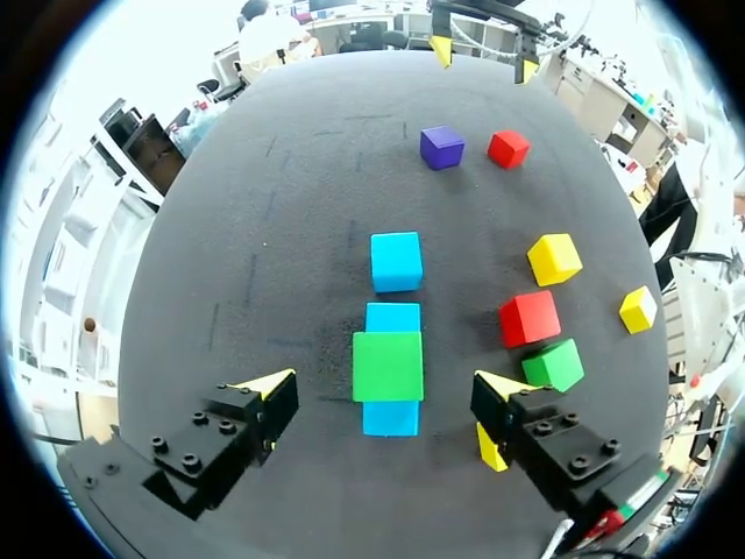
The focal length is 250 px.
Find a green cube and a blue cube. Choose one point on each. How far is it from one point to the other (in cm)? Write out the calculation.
Green cube: pixel (387, 360), depth ~ 10.5 cm
Blue cube: pixel (397, 268), depth ~ 15.1 cm
Difference in the image plane ~ 4.4 cm
Depth difference = 15.1 - 10.5 = 4.6 cm
Straight-line distance = sqrt(difference in the image plane**2 + depth difference**2) = sqrt(4.4**2 + 4.6**2) = 6.4 cm
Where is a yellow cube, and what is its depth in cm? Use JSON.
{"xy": [554, 259], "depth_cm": 14.7}
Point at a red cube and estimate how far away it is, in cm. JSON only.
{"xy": [529, 317], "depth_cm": 13.5}
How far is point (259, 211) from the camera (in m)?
0.209
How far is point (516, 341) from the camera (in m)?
0.143
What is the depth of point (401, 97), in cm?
27.5
